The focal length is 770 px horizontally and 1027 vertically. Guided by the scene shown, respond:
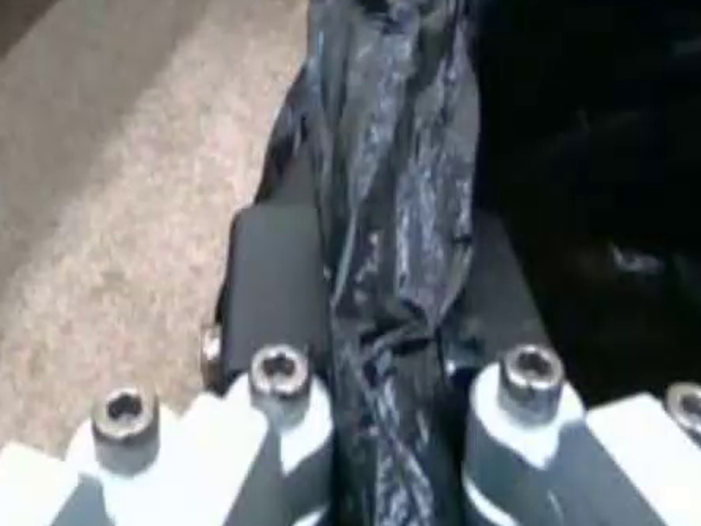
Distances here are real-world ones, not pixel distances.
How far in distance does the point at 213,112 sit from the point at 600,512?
69.4 centimetres

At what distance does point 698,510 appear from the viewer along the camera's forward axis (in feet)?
0.239

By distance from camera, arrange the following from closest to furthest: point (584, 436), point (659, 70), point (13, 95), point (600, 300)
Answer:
1. point (584, 436)
2. point (659, 70)
3. point (600, 300)
4. point (13, 95)

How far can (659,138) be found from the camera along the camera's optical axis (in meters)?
0.206

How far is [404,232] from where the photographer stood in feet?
0.336

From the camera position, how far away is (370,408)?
3.67 inches

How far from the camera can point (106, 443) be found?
0.282 feet

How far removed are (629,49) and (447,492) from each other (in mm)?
129

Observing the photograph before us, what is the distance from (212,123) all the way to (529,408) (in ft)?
2.202

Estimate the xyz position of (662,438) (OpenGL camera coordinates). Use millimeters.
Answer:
(31, -13, -80)

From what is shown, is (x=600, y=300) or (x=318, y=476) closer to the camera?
(x=318, y=476)

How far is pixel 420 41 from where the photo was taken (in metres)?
0.112

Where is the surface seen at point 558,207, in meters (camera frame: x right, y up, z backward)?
(0.056, 0.012, -0.213)

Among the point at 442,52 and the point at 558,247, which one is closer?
the point at 442,52

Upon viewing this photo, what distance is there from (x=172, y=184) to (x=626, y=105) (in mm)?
527

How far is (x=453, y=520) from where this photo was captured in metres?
0.092

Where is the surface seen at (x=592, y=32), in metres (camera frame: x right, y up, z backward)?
(0.058, 0.042, -0.186)

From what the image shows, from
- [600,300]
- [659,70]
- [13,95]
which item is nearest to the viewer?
[659,70]

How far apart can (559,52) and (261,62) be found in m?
0.646

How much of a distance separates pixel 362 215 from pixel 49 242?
57.0 centimetres

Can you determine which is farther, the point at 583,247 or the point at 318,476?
the point at 583,247

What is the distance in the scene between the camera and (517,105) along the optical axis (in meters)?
0.193

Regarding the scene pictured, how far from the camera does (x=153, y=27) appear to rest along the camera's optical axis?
2.671 ft
